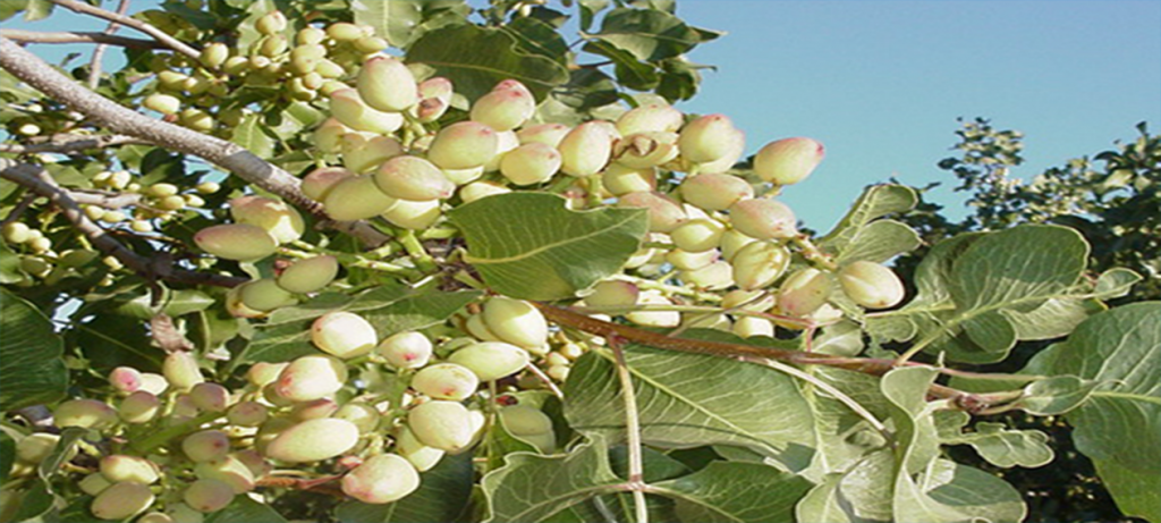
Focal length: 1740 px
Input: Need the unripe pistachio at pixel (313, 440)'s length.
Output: I'd say 0.9 inches.
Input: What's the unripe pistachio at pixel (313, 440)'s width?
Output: About 0.4 inches across.
